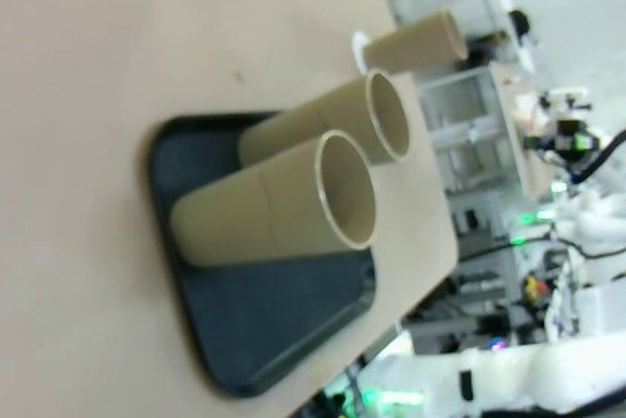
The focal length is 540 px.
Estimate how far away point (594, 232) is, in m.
1.74
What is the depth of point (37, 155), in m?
0.36
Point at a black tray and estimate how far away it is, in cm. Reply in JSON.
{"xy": [259, 316], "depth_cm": 52.0}
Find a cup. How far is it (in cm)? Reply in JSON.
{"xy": [305, 203], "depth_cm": 35.3}
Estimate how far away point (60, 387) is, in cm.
34.3
